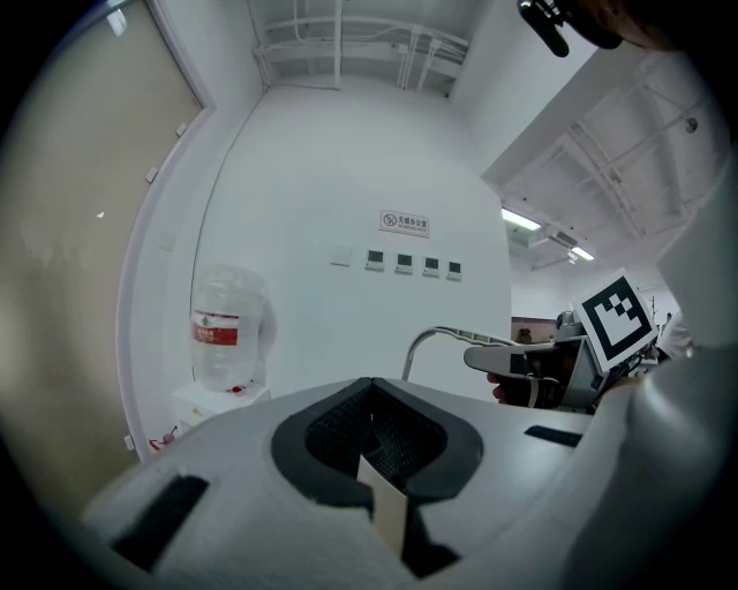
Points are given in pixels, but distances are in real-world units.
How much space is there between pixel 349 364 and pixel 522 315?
349.4cm

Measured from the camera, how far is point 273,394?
0.657 metres

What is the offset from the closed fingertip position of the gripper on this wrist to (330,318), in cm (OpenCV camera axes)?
(-17.7, 5.1, 61.8)

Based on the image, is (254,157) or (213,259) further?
(254,157)

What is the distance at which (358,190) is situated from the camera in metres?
0.818

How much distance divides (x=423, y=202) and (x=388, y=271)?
447 mm

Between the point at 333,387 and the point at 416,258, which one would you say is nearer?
the point at 333,387

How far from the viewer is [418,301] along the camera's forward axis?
77.6 centimetres

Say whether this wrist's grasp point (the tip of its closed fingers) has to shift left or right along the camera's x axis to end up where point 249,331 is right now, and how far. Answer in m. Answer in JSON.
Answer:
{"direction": "left", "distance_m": 0.437}

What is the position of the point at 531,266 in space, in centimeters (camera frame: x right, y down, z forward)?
(327.3, -55.9, 278.3)

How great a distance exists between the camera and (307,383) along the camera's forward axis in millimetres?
682

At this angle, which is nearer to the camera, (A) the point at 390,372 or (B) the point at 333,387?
(B) the point at 333,387

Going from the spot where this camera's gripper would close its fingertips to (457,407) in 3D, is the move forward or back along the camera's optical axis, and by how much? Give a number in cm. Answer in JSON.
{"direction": "back", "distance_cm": 4.2}

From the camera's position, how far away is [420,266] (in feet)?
2.615

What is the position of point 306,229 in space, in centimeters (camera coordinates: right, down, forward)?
(-30.0, -30.3, 76.4)

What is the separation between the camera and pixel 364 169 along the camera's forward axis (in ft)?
2.758

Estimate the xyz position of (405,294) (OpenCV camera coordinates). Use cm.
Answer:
(15.8, 0.1, 77.4)

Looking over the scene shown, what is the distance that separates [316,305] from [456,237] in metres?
0.773

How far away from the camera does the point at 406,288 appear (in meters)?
0.778

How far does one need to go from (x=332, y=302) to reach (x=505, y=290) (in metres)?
0.931

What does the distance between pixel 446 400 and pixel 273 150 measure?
4.417 ft

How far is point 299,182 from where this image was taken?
79.3 cm

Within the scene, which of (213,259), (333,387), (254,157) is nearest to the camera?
(333,387)

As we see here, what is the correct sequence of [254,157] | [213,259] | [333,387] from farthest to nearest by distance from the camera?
1. [254,157]
2. [213,259]
3. [333,387]

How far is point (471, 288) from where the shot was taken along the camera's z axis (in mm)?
813

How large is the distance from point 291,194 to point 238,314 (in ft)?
2.126

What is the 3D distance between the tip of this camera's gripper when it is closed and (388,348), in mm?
656
